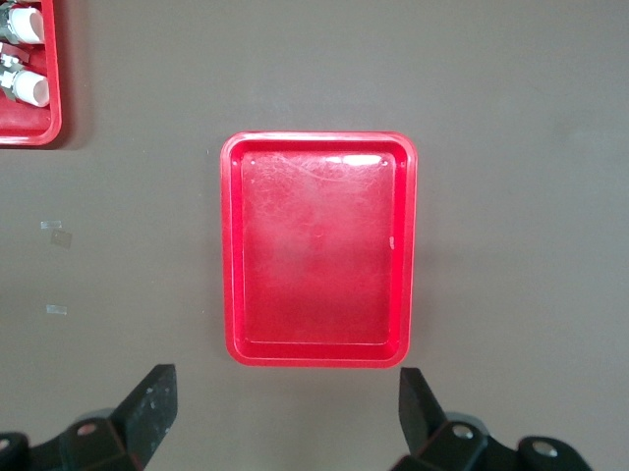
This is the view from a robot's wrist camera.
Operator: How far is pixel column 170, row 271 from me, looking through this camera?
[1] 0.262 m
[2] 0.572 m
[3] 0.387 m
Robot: [2] 0.572 m
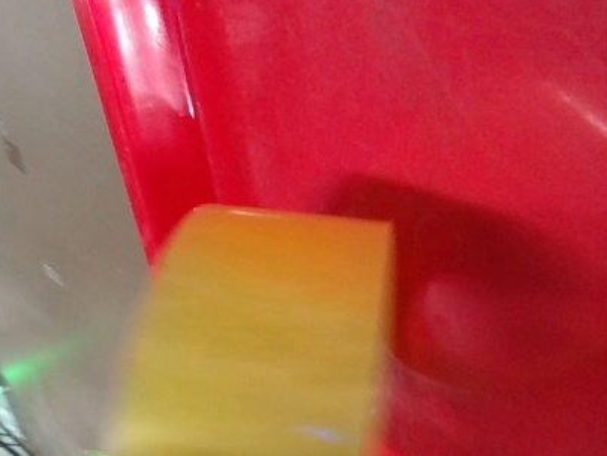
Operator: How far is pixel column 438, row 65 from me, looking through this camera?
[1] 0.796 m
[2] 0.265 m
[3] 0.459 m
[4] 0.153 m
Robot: [4] 0.153 m
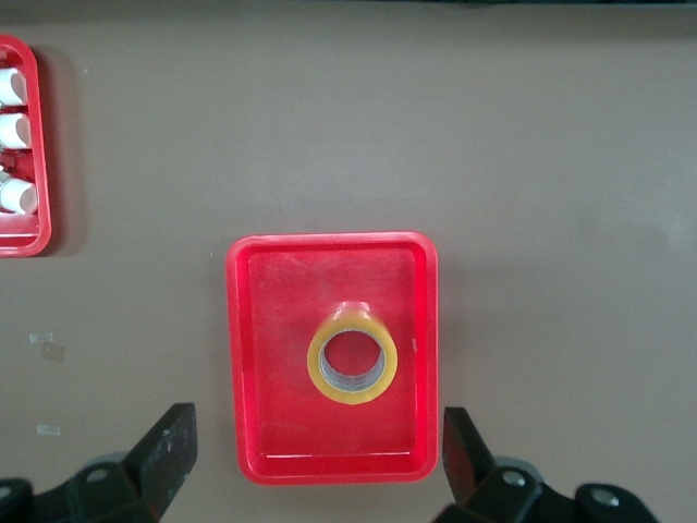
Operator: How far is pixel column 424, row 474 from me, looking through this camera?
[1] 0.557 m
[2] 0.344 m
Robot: [1] 0.557 m
